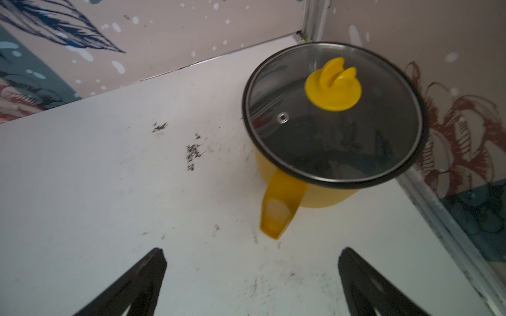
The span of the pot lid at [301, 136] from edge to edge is 17.2 centimetres.
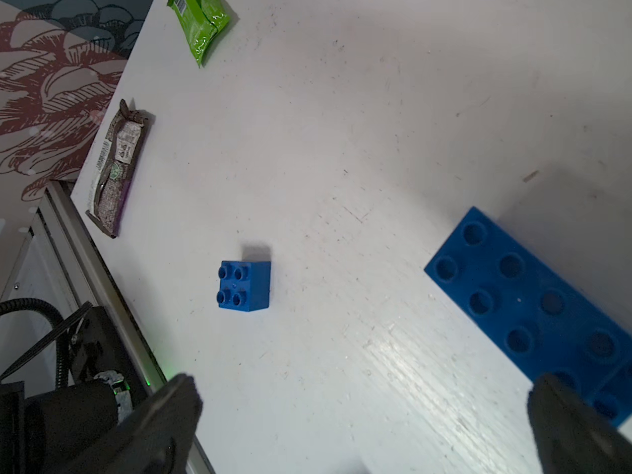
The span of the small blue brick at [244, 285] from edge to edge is 3.6 centimetres.
